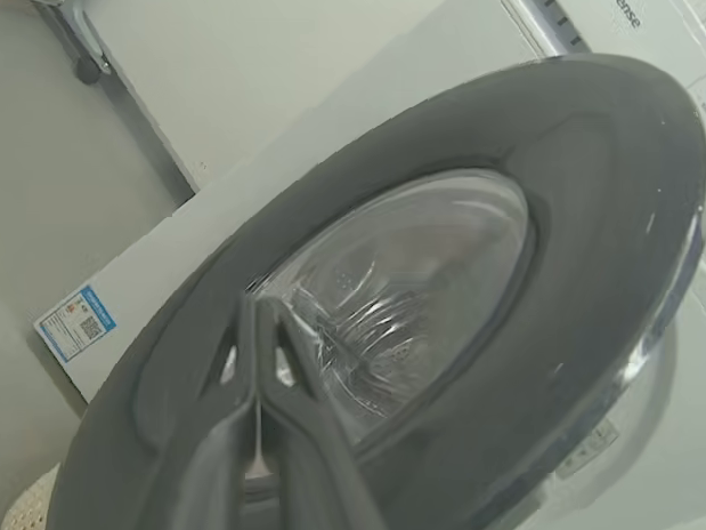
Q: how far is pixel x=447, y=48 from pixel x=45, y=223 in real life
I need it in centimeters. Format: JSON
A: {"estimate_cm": 63}
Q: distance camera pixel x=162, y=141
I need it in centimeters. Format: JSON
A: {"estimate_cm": 118}
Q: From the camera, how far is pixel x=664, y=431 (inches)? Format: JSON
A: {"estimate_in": 23}
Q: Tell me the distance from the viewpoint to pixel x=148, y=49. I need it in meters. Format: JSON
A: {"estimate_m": 1.14}
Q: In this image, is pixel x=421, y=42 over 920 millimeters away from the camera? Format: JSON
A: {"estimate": false}
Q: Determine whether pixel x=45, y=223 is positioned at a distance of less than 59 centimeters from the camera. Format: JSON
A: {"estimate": false}
